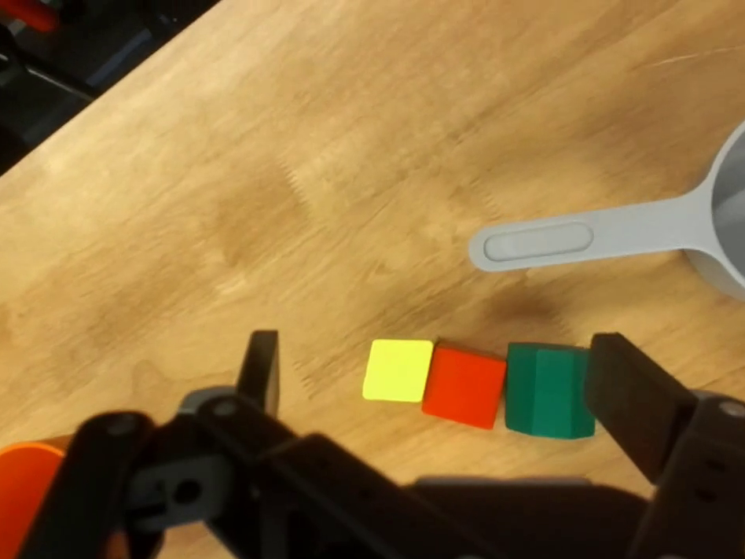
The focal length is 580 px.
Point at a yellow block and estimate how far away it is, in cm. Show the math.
Pixel: (401, 356)
Edge pixels: (366, 368), (428, 371)
Size in pixels = √((428 - 366)² + (371 - 368)²) = 62 px
Actual size ≈ 2.9 cm
Depth = focal length × actual size / size in pixels = 580 × 2.9 / 62 = 27.1 cm
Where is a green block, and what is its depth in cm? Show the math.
Pixel: (547, 411)
Edge pixels: (550, 344), (550, 437)
Size in pixels = 437 - 344 = 93 px
Actual size ≈ 4.0 cm
Depth = focal length × actual size / size in pixels = 580 × 4.0 / 93 = 24.9 cm
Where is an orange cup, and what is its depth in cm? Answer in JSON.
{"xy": [16, 474], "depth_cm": 28.6}
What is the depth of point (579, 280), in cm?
27.7
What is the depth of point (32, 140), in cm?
125.4
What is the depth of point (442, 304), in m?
0.295
